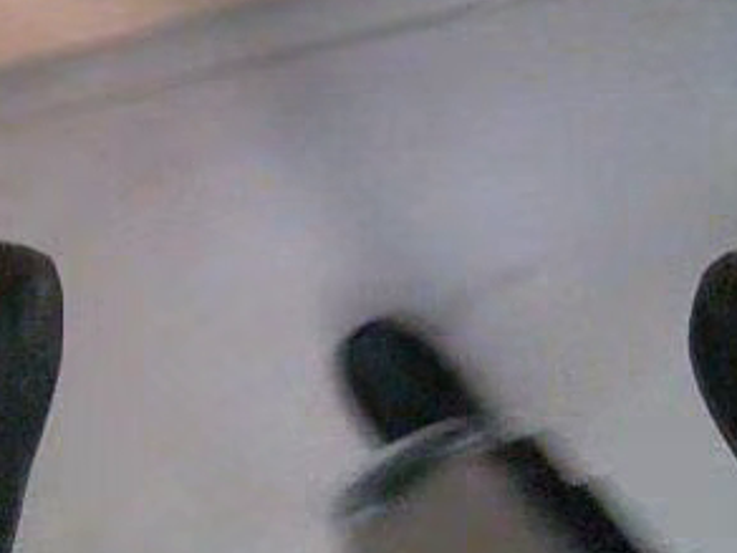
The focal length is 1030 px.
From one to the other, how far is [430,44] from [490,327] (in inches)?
7.15

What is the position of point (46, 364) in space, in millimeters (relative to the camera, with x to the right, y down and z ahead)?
(-32, 9, 100)

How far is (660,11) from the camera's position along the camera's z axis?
63.9 centimetres

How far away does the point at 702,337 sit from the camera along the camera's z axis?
105 mm

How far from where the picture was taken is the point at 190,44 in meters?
0.635

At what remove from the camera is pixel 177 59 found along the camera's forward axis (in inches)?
25.06

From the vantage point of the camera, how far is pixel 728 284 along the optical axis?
0.334 ft

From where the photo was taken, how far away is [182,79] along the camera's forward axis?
63.8 cm

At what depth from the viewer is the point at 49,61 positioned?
638 mm

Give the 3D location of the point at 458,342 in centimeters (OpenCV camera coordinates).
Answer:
(5.5, 4.0, 65.7)

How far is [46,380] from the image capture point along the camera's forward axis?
0.331ft

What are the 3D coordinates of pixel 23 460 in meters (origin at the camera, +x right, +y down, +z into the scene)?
(-0.032, 0.017, 0.094)

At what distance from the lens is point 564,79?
643mm
